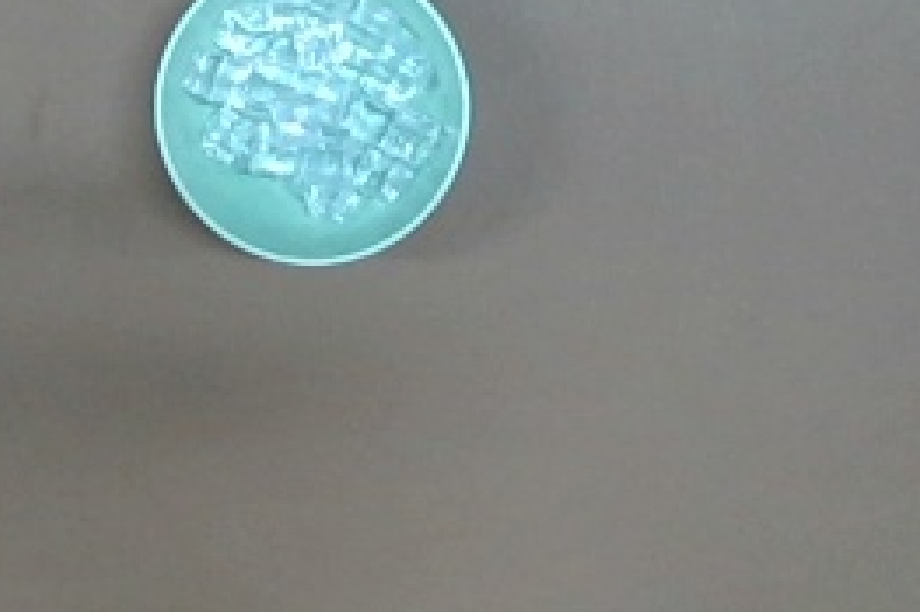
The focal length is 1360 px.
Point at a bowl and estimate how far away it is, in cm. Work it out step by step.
Position in the image: (260, 218)
Endpoints: (155, 108), (470, 108)
Size in pixels = 470 − 155 = 315 px
Real size ≈ 13.7 cm
Depth = focal length × real size ÷ size in pixels = 1360 × 13.7 ÷ 315 = 59.1 cm
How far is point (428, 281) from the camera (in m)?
0.643
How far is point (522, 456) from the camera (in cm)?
65.5
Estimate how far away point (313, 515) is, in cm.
66.3
